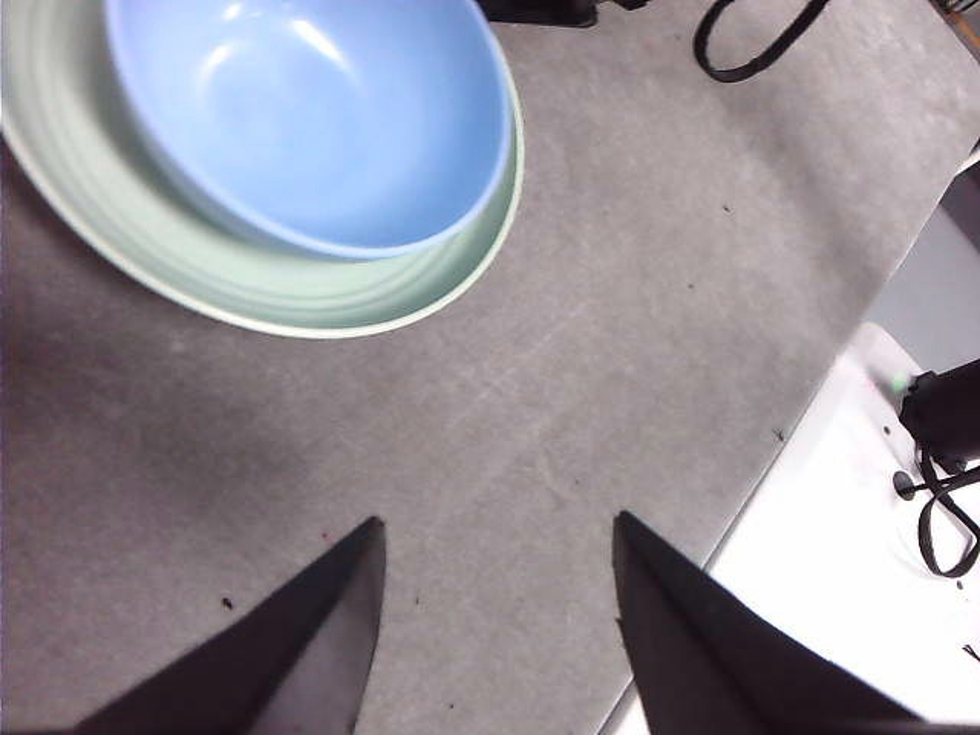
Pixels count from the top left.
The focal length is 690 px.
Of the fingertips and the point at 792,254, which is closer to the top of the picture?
The point at 792,254
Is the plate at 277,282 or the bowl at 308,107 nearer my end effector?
The plate
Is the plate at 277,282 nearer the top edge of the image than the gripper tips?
Yes
